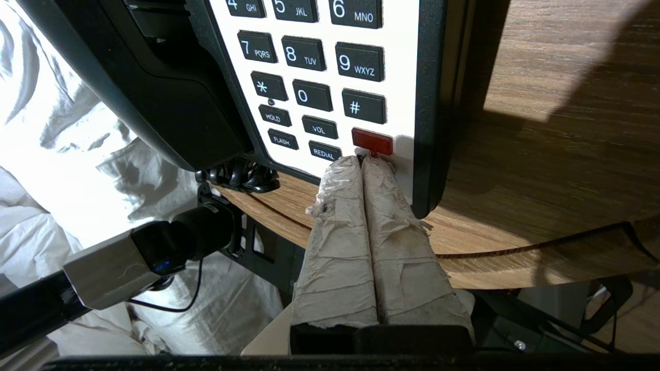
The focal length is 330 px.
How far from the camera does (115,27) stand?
0.11 metres

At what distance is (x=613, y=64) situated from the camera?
88 mm

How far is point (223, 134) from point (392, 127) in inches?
3.23

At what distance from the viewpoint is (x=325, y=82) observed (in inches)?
4.23

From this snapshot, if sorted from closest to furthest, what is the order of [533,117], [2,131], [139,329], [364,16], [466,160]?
[364,16] < [533,117] < [466,160] < [2,131] < [139,329]

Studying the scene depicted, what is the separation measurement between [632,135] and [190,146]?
0.521ft

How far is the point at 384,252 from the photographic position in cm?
9.2

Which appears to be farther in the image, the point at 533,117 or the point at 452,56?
the point at 533,117

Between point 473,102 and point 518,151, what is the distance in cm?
2.4

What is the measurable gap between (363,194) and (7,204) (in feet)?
4.61

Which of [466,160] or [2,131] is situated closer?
[466,160]

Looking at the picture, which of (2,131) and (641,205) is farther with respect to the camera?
(2,131)

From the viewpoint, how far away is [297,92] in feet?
0.38

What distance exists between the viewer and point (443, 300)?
3.16 inches

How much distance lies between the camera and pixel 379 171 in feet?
0.38

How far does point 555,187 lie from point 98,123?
1.989 feet

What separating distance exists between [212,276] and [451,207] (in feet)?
2.73

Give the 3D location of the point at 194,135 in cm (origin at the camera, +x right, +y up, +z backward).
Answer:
(-6.0, 2.3, -14.5)

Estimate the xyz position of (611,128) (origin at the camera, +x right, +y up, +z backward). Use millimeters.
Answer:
(83, 18, -97)

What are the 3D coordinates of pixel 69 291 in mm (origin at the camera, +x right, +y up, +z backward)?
(-324, -128, -405)

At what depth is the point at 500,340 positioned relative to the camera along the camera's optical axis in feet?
1.29

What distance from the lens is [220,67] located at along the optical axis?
133 millimetres

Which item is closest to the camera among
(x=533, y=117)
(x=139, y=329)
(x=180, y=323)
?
(x=533, y=117)
